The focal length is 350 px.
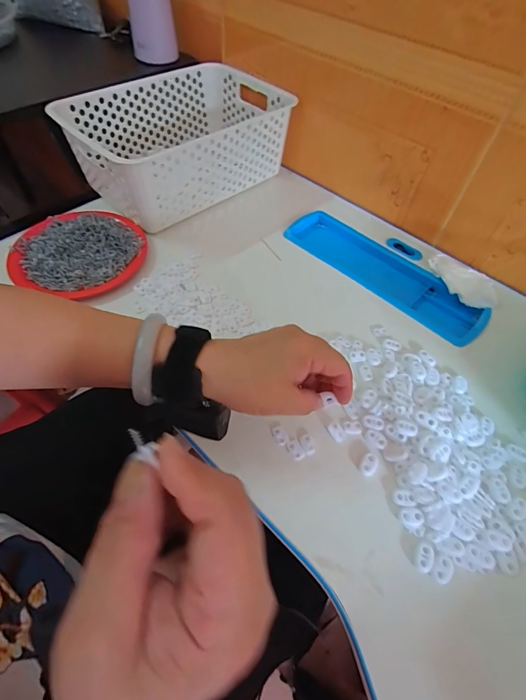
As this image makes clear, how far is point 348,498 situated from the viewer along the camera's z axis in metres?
0.315

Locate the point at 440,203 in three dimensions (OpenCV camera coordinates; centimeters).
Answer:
(23.9, -19.7, 47.3)

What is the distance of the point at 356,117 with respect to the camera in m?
0.488

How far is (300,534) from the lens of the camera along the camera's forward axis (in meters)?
0.296

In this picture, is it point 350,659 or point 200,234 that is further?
point 350,659

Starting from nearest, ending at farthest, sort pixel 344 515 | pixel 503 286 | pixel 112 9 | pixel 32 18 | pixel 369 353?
pixel 344 515 < pixel 369 353 < pixel 503 286 < pixel 32 18 < pixel 112 9

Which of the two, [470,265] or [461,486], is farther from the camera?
[470,265]

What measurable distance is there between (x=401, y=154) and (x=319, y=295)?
0.735 feet

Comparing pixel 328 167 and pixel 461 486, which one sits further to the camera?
pixel 328 167

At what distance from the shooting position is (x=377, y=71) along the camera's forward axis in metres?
0.440

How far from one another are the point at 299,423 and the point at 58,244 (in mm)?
389

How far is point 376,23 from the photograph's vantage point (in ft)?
1.352

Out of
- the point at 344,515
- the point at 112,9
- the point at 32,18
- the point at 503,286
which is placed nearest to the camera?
the point at 344,515

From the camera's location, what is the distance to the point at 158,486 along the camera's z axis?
14.4 centimetres

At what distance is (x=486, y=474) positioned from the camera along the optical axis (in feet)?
1.062

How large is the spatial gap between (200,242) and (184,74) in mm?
312

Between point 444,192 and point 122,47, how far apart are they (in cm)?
64.5

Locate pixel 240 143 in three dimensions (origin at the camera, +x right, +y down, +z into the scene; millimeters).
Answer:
(-32, -291, 496)

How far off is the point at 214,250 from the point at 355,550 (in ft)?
1.295

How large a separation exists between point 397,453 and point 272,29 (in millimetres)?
595

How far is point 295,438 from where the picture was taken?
1.124ft

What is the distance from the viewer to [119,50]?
0.661 metres

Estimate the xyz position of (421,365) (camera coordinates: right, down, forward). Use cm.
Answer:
(17.4, 1.7, 38.7)
